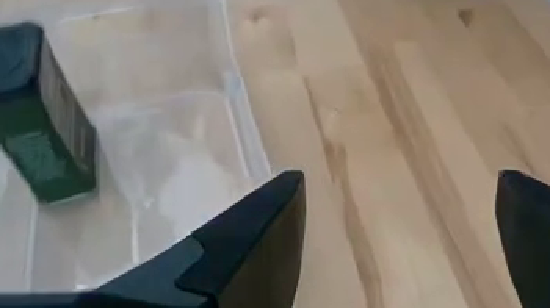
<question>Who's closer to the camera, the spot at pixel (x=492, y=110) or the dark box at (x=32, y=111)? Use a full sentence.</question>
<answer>Between the spot at pixel (x=492, y=110) and the dark box at (x=32, y=111), the one more in the foreground is the dark box at (x=32, y=111).</answer>
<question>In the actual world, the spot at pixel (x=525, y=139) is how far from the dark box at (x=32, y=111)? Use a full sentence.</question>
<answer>The 3D distance between the spot at pixel (x=525, y=139) and the dark box at (x=32, y=111) comes to 0.279 meters.</answer>
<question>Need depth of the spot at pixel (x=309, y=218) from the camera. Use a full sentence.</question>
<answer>Measured from the camera, the spot at pixel (x=309, y=218) is 0.286 meters away.</answer>
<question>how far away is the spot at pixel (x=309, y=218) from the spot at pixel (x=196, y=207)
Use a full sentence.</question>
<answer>A straight line from the spot at pixel (x=196, y=207) to the spot at pixel (x=309, y=218) would be 0.064 meters long.</answer>
